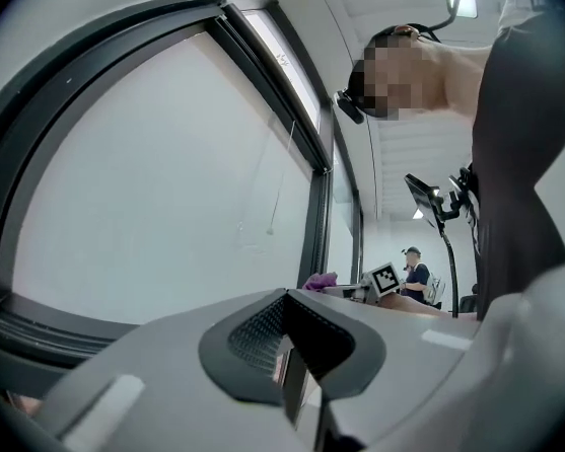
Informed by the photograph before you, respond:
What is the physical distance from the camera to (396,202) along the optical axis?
2.365 metres

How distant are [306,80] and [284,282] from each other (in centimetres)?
139.5

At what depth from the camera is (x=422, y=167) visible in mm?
1587

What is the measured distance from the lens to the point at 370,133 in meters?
1.251

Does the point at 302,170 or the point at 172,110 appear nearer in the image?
the point at 172,110

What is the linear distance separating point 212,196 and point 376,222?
289.1 cm

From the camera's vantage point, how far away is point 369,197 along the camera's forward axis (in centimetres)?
216.9

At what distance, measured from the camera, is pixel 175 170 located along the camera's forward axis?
25.5 cm

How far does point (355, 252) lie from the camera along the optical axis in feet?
5.760

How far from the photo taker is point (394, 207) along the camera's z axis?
247.3cm

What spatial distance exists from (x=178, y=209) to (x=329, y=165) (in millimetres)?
741

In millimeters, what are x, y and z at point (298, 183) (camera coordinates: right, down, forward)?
(74, -192, 677)

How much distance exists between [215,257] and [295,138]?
56.5cm

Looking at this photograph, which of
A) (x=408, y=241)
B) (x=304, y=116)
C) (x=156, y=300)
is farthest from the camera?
(x=408, y=241)

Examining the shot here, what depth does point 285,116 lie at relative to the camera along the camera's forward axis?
506 mm

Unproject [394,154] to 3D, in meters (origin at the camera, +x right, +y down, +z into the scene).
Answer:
(1.414, -0.896, 1.557)

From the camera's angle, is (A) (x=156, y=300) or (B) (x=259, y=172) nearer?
(A) (x=156, y=300)

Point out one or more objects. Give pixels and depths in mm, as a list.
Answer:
- cloth (319, 283): 399 mm
